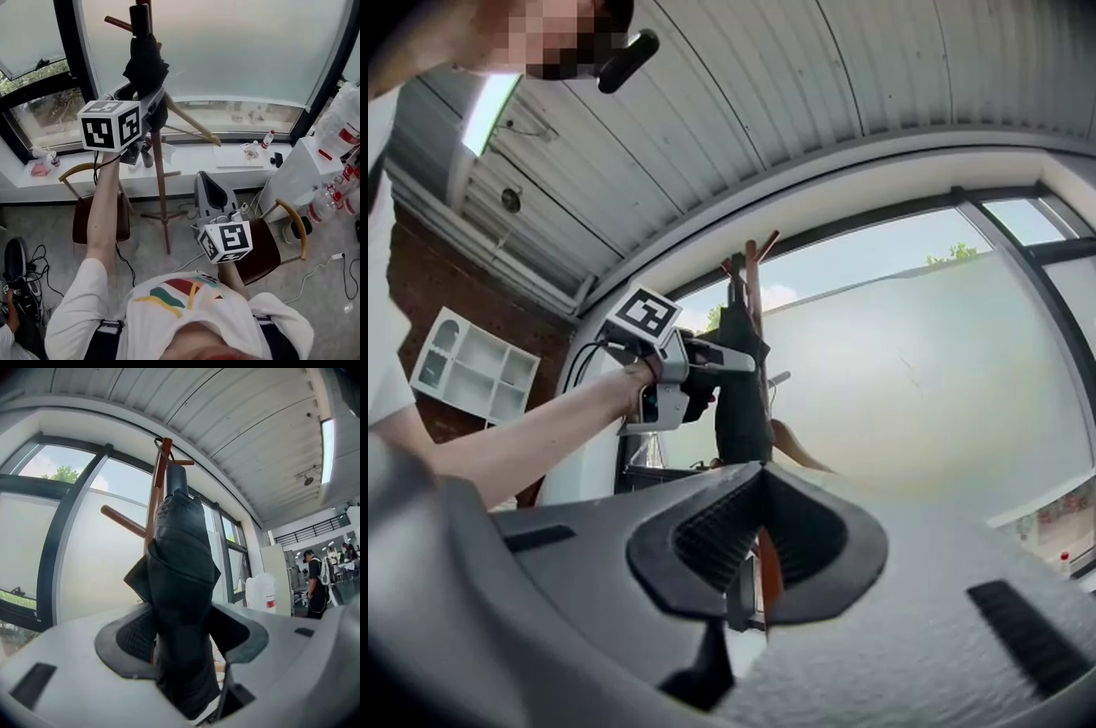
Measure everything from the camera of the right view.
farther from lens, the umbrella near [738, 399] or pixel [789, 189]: Pixel [789, 189].
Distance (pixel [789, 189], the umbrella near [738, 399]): 140 cm.
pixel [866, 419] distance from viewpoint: 75 cm.
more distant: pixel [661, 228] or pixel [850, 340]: Pixel [661, 228].
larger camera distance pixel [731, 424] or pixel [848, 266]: Pixel [848, 266].
